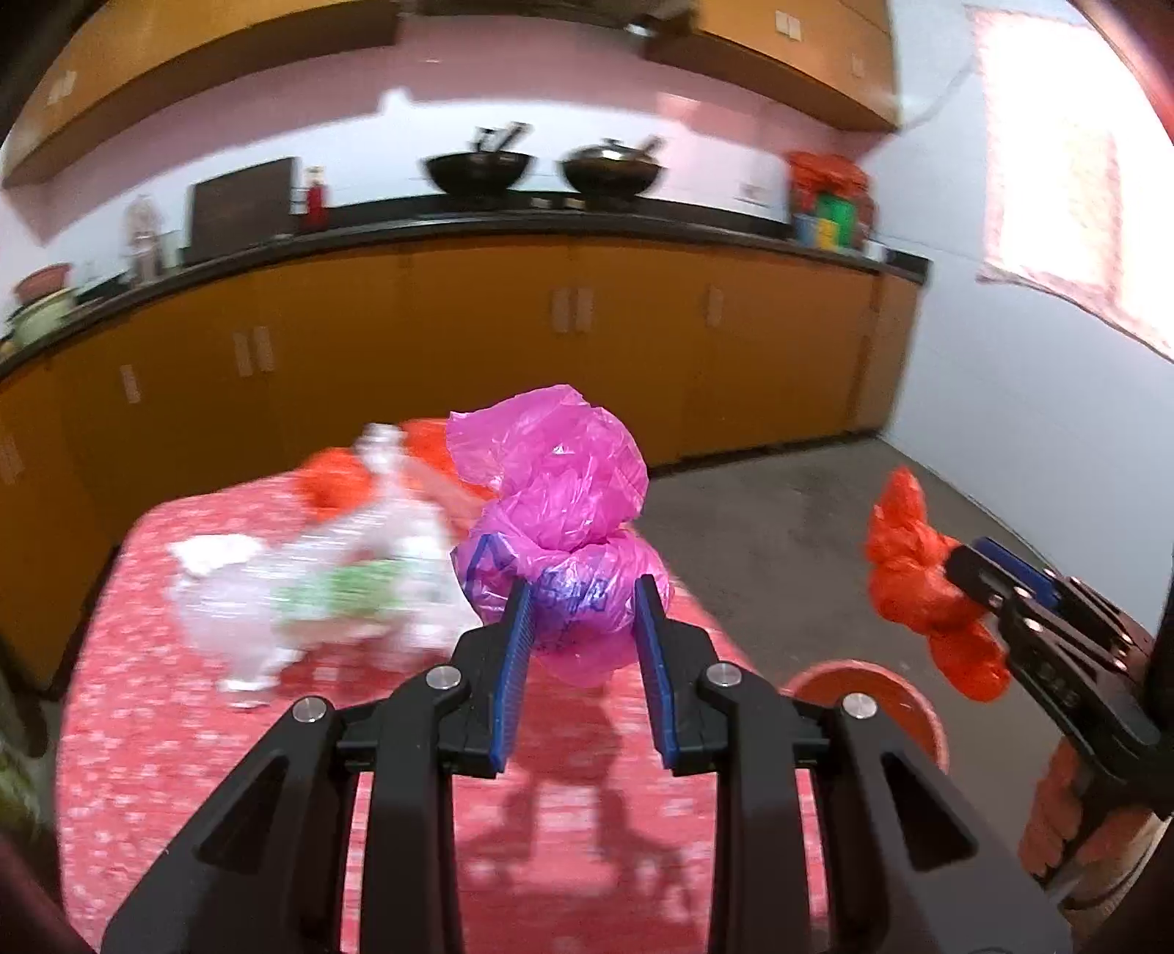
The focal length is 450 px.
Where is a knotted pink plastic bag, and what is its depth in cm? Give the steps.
Location: (564, 468)
Edge pixels: (452, 561), (622, 525)
Span in the image = sqrt((622 - 452)**2 + (561 - 525)**2) = 174 px
True span ~ 5.3 cm
Depth = focal length * true span / span in the image = 450 * 5.3 / 174 = 13.7 cm
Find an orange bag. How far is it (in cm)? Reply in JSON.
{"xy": [910, 591], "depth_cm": 17.2}
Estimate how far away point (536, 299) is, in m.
0.993
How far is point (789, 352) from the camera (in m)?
1.324
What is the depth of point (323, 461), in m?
0.342
